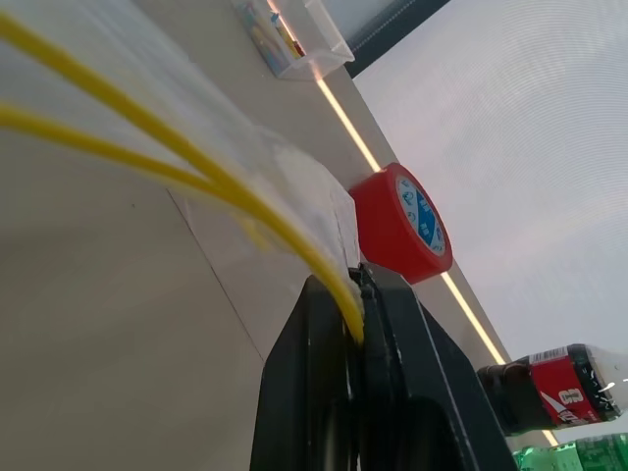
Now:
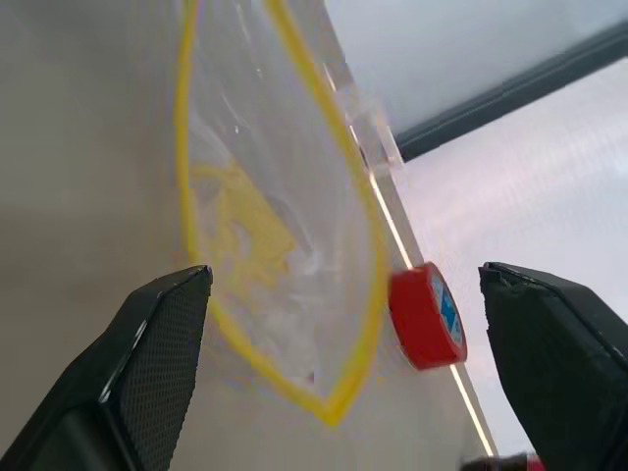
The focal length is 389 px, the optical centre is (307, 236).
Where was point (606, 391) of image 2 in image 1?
on the gripper
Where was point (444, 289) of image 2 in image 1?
[419, 192]
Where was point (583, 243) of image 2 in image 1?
[588, 113]
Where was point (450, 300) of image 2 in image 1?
[428, 204]
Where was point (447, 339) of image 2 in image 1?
[422, 247]
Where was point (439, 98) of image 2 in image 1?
out of view
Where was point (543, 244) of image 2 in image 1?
[542, 123]
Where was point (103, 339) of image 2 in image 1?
on the gripper
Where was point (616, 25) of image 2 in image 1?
out of view
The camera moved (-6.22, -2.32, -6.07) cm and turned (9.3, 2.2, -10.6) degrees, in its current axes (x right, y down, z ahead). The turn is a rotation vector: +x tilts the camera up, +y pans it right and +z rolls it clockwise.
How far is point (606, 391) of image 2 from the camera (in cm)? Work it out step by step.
In image 1: it moves with the camera, so can't triangulate
Depth: about 5.7 cm
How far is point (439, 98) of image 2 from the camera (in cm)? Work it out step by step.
In image 1: out of view, so can't triangulate
Depth: about 76.8 cm
